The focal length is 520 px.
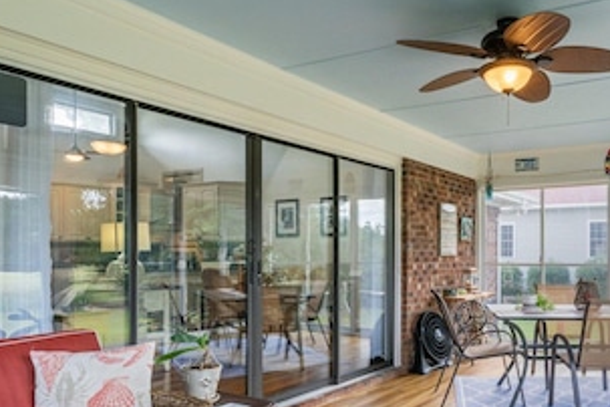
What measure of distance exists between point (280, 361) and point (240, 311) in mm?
593

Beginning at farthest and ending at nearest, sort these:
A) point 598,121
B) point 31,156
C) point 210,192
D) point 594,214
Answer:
point 594,214 > point 598,121 > point 210,192 > point 31,156

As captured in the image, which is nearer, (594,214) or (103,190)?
(103,190)

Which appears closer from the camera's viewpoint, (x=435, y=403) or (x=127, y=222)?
(x=127, y=222)

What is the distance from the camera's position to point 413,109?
4602 millimetres

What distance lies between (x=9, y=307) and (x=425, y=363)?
11.9 feet

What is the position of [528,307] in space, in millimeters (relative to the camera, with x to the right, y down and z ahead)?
(1869, 867, 4011)

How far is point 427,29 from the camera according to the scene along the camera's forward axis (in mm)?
2995

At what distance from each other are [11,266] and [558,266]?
5.39 metres

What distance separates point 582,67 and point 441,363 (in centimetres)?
357

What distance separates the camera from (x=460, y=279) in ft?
19.7

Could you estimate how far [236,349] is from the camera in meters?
3.74

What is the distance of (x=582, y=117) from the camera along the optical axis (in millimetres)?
4434

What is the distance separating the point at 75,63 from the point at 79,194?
65cm

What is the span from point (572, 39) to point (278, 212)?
235cm

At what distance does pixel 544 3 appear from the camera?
2.54 meters

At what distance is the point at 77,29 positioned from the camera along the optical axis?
2.99 m

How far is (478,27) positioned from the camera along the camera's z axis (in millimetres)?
2885

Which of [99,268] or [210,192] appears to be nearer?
[99,268]

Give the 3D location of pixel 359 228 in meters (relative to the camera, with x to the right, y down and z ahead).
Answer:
(0.53, 0.24, 4.82)

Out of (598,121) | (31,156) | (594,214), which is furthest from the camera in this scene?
(594,214)

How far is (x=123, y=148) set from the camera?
325 centimetres

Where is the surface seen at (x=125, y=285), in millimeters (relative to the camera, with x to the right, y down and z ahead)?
(-935, 470, 3161)
